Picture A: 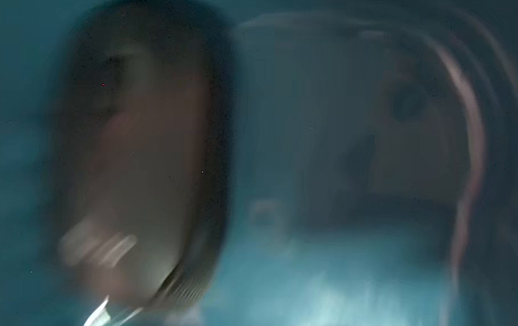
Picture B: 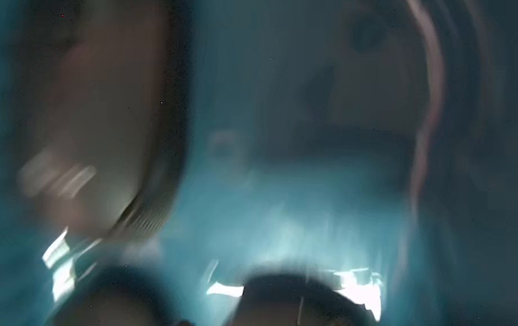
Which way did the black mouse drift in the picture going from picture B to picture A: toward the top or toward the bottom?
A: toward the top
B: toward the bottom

B

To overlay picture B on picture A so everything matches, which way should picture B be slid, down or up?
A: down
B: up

A

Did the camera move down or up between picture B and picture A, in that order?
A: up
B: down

A

